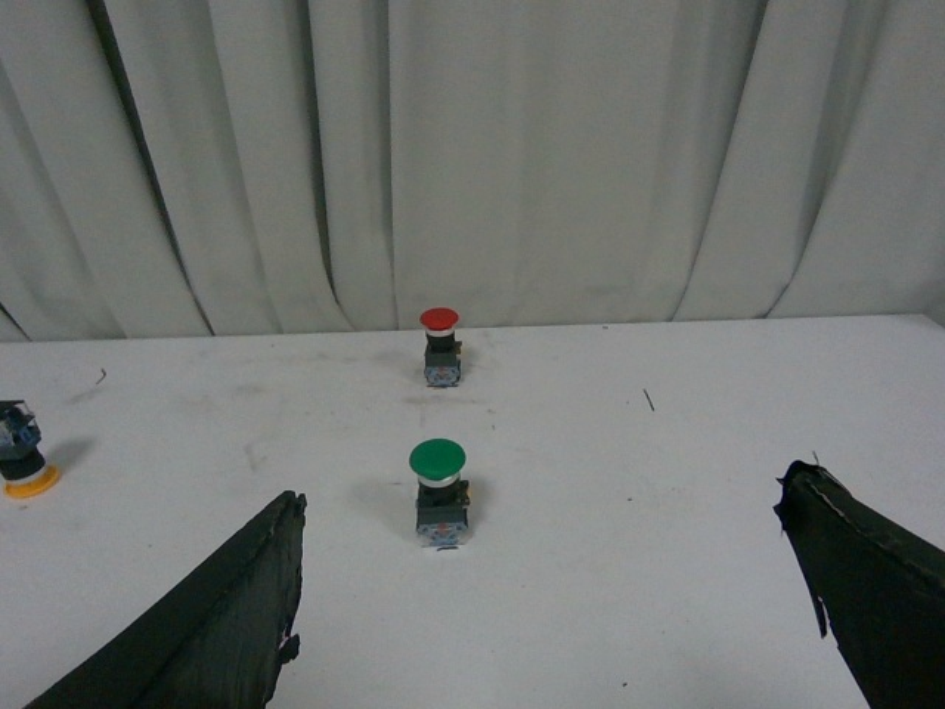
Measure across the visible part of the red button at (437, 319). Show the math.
Actual size ≈ 3.7 cm
Opposite edges: (420, 319), (458, 319)
Size in the image = 458 - 420 = 38 px
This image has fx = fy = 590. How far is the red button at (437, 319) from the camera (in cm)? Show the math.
Depth = focal length * actual size / size in the image = 590 * 3.7 / 38 = 57.4 cm
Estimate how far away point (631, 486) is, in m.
0.473
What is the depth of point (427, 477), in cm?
37.7
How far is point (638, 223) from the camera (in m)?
0.626
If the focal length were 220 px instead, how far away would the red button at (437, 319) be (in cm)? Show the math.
Depth = focal length * actual size / size in the image = 220 * 3.7 / 38 = 21.4 cm
